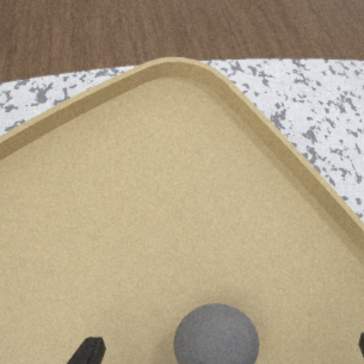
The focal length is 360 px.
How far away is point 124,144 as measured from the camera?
224mm

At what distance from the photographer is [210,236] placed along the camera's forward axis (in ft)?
0.67

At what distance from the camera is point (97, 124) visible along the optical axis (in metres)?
0.23

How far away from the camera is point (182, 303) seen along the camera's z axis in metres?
0.18

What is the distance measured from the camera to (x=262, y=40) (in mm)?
1325

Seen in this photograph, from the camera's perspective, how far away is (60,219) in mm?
196

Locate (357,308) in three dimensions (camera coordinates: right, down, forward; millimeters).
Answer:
(104, 77, 193)

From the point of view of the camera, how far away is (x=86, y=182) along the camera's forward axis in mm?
209

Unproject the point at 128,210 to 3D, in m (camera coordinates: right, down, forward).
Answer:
(-0.030, 0.016, 0.204)

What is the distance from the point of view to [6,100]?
0.756 ft

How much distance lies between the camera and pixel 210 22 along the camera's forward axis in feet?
4.36

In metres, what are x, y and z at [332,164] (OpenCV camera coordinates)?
(0.106, -0.013, 0.243)
